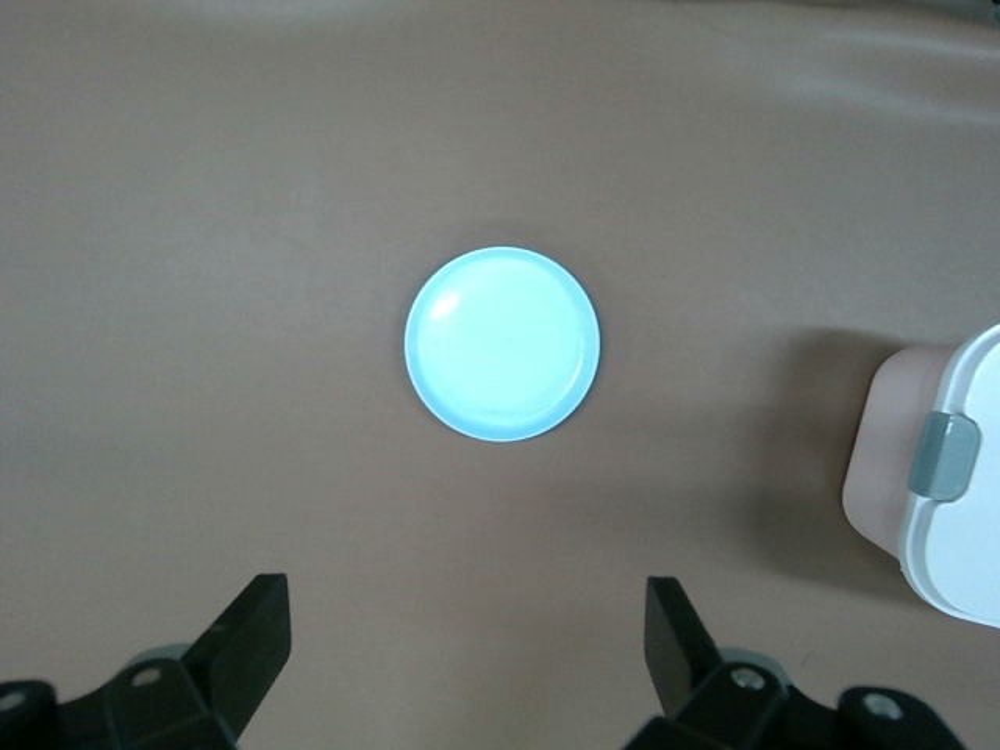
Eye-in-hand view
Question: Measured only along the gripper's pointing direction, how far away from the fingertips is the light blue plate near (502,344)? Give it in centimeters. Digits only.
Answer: 43.6

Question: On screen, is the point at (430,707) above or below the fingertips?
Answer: below

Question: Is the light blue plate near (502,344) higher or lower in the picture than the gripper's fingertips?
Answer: higher

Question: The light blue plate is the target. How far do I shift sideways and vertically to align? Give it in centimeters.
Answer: 0.7 to the right, 6.1 up

